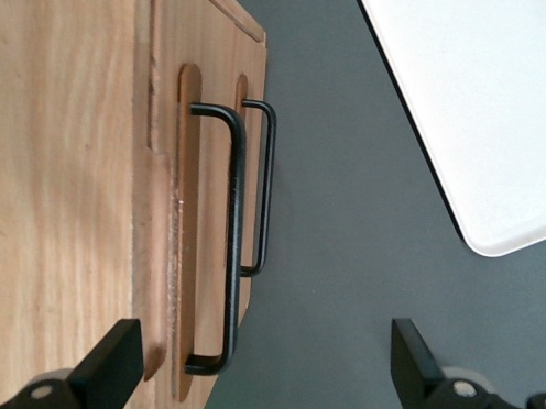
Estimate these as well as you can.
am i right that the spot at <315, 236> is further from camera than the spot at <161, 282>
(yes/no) Yes
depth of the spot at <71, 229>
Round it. 20 cm
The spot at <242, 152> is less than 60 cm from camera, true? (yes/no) Yes
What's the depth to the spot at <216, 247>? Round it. 32 cm
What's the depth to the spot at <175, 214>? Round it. 24 cm
